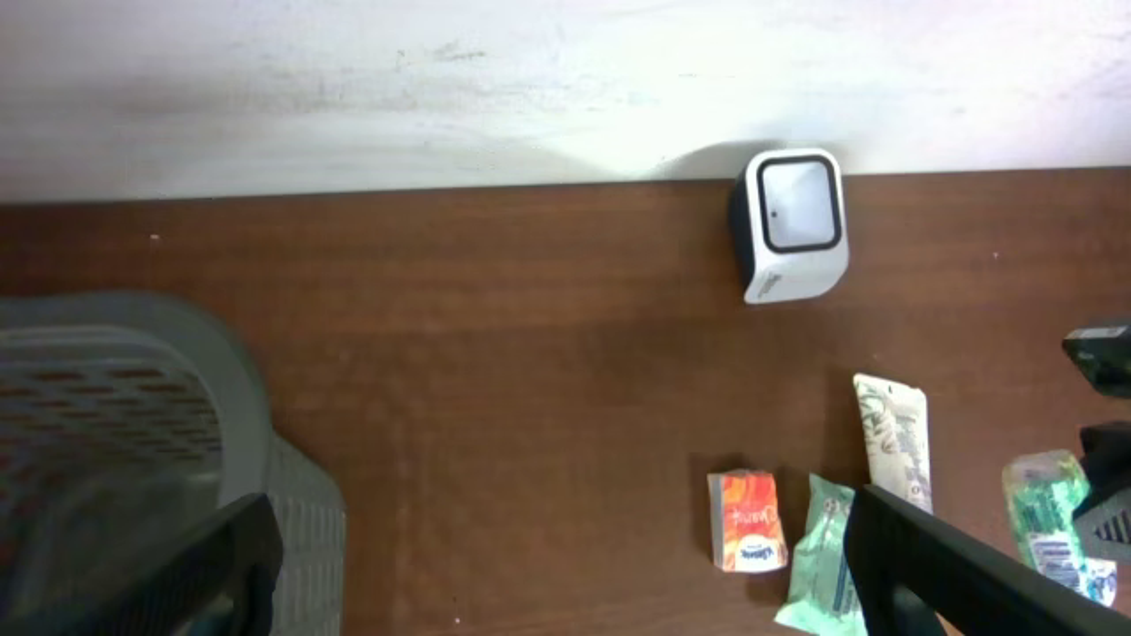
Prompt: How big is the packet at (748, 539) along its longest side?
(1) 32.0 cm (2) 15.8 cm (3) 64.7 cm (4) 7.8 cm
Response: (4) 7.8 cm

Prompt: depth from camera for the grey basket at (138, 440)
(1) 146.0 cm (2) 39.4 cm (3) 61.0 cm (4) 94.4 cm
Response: (2) 39.4 cm

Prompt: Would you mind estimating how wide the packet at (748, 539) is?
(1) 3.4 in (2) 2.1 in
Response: (2) 2.1 in

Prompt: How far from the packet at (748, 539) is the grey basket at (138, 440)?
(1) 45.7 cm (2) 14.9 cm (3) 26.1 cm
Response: (1) 45.7 cm

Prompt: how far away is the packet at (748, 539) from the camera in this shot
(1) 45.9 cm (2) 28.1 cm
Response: (1) 45.9 cm

